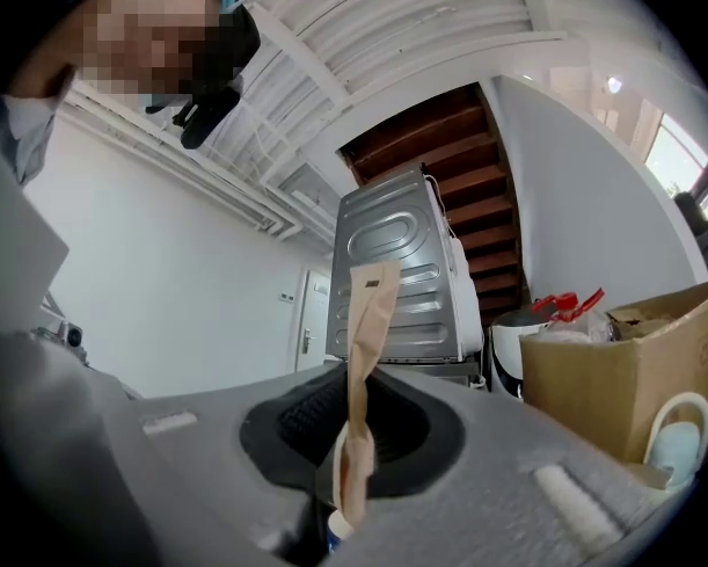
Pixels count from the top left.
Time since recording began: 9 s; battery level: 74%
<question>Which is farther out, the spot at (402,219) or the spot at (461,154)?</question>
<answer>spot at (461,154)</answer>
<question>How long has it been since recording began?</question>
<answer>It has been 9 seconds since recording began.</answer>
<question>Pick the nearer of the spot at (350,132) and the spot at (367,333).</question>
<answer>spot at (367,333)</answer>
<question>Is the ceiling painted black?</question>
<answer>No, the ceiling is white.</answer>
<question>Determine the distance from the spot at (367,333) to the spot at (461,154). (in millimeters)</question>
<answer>1654</answer>
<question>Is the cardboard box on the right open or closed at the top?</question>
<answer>The cardboard box is open at the top.</answer>
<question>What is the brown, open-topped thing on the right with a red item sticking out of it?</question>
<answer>A cardboard box</answer>
